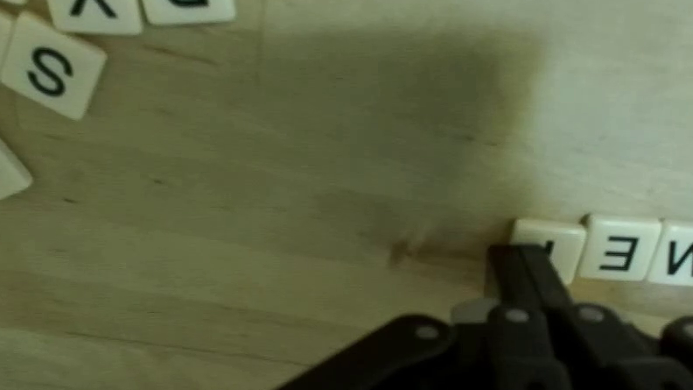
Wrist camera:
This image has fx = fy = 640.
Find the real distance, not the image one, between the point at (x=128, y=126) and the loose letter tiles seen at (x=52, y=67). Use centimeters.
Roughly 2.0 cm
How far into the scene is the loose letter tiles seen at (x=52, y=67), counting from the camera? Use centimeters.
Roughly 15.0 cm
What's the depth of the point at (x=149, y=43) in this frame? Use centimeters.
Roughly 14.9 cm
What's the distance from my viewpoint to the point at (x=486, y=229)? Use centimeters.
Roughly 16.7 cm
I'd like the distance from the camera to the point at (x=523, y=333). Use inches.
Roughly 4.6 in
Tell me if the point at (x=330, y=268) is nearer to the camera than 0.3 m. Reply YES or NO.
YES
